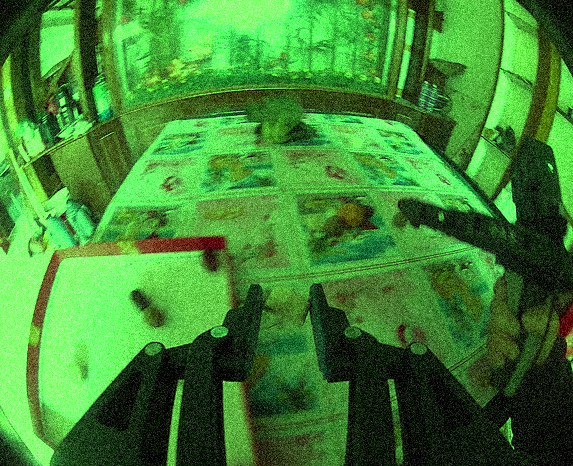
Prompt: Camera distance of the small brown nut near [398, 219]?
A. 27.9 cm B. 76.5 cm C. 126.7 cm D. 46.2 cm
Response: A.

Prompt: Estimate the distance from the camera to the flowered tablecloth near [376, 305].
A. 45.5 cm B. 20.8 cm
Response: B.

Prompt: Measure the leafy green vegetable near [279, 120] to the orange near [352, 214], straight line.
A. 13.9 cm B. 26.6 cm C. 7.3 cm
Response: B.

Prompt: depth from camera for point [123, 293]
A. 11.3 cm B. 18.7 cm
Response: B.

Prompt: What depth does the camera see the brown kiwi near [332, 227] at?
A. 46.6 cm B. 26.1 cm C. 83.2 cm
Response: B.

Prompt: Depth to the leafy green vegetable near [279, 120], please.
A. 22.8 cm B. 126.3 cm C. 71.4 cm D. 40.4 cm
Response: D.

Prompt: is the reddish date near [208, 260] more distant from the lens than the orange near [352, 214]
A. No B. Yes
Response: A.

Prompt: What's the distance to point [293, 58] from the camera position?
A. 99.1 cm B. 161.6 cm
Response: A.

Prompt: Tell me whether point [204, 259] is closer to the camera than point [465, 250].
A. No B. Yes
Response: B.

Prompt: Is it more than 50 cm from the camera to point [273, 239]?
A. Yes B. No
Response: B.

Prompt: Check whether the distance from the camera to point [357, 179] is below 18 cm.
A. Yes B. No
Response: B.

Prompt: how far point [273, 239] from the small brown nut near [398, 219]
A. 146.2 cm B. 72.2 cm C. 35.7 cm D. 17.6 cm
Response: D.

